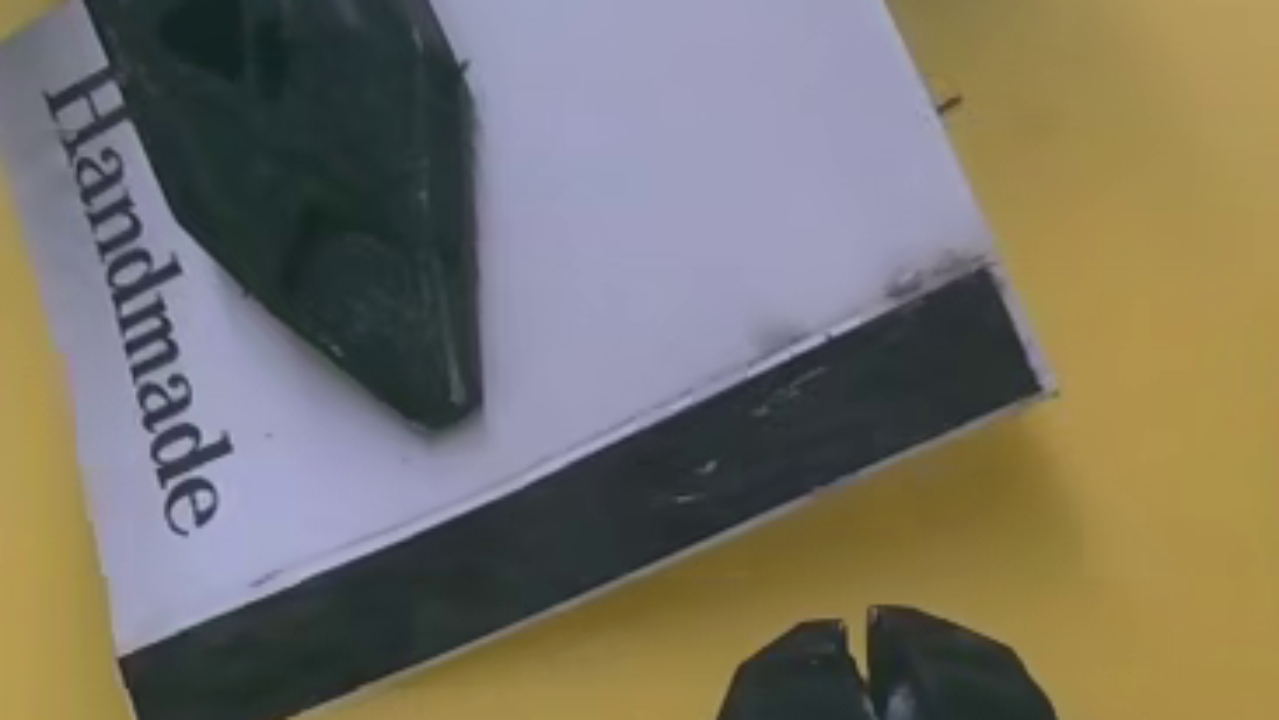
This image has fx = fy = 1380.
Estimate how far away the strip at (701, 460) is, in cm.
11.8
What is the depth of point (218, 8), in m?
0.112
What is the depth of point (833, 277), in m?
0.110
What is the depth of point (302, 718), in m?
0.118
